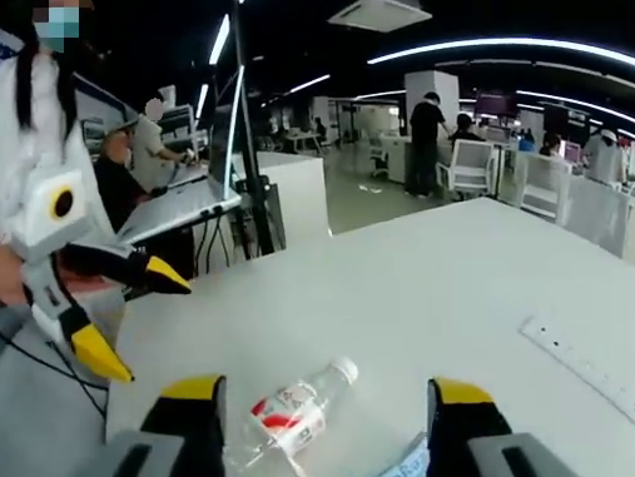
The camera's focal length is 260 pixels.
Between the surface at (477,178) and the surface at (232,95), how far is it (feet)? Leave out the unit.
8.8

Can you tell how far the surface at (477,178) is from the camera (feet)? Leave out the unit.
7.7

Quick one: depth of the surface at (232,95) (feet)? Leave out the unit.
1.4

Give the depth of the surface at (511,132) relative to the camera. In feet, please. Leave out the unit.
8.5

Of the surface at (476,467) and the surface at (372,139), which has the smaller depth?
surface at (476,467)

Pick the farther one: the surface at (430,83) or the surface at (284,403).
surface at (430,83)

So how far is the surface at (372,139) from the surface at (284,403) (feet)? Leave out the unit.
16.0

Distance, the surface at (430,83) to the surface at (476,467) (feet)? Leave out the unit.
19.9

